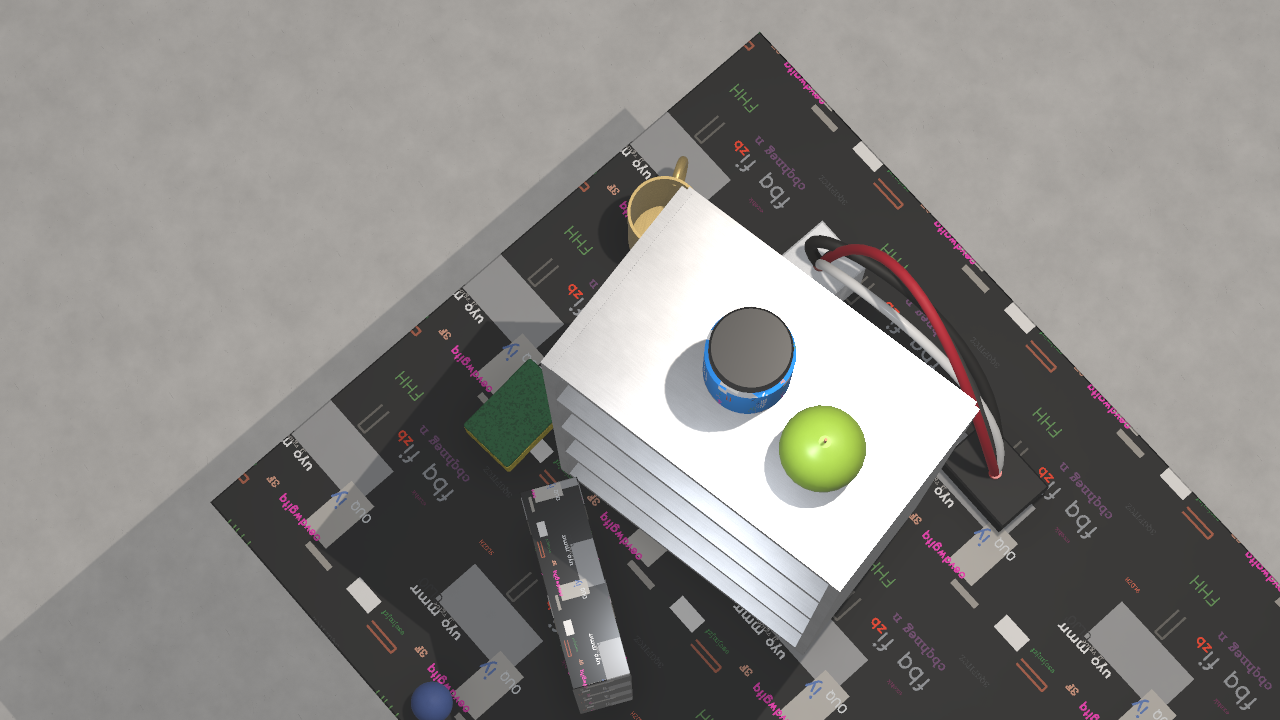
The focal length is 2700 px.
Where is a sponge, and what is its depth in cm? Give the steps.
Pixel: (513, 417)
Edge pixels: (495, 392), (542, 438)
Size in the image = √((542 − 495)² + (438 − 392)²) = 66 px
True size ≈ 6.9 cm
Depth = focal length × true size ÷ size in the image = 2700 × 6.9 ÷ 66 = 282.3 cm
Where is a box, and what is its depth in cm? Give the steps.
Pixel: (578, 595)
Edge pixels: (549, 603), (606, 587)
Size in the image = √((606 − 549)² + (603 − 587)²) = 59 px
True size ≈ 5.6 cm
Depth = focal length × true size ÷ size in the image = 2700 × 5.6 ÷ 59 = 256.3 cm
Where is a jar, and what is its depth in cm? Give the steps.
Pixel: (749, 360)
Edge pixels: (704, 355), (794, 365)
Size in the image = √((794 − 704)² + (365 − 355)²) = 91 px
True size ≈ 7.3 cm
Depth = focal length × true size ÷ size in the image = 2700 × 7.3 ÷ 91 = 216.6 cm
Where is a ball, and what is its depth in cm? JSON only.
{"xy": [431, 701], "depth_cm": 274.0}
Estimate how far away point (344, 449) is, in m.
2.837
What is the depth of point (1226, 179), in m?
3.766
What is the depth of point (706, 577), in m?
2.797
